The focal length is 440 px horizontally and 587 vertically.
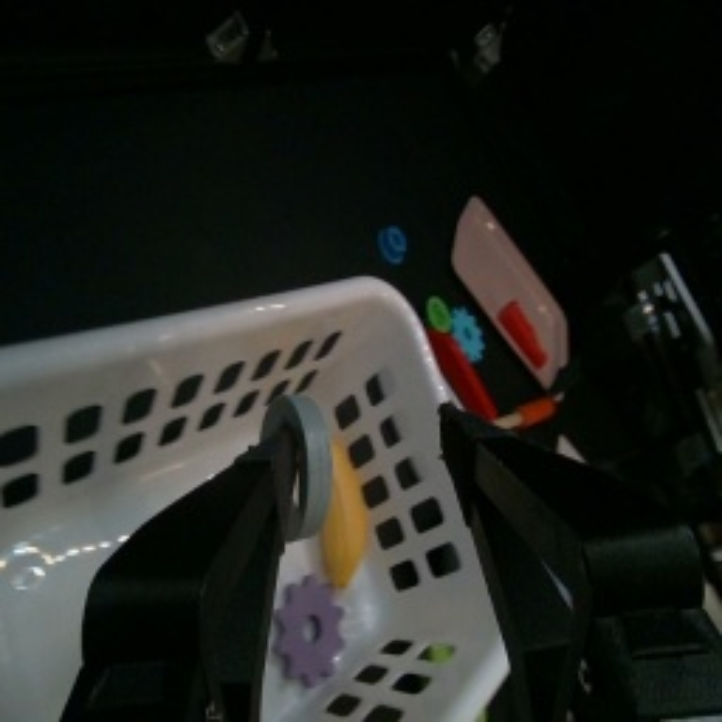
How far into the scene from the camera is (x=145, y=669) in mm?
68

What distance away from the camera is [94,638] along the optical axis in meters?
0.068

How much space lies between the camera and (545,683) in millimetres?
99

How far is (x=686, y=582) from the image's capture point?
72 mm

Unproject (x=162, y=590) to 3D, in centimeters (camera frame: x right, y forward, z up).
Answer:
(-3.2, 7.0, -2.7)

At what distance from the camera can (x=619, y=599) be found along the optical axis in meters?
0.072

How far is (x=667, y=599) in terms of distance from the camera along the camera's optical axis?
7.2cm

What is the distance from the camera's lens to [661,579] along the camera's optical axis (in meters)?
0.072

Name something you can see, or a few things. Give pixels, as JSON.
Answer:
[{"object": "purple gear", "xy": [306, 627]}, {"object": "grey wrench", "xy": [294, 466]}]

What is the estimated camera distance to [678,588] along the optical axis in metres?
0.072
